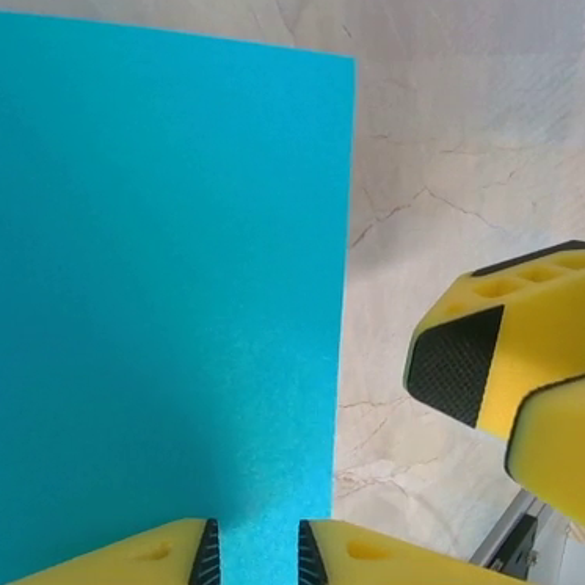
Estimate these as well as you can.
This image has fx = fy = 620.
Tell me if the tool tip is pointed at the blue sheet seen at x=96, y=212 with no more than 30 millimeters of miss.
no
By how much should the gripper move forward to bring its tips level with the blue sheet seen at x=96, y=212?
about 15 millimeters
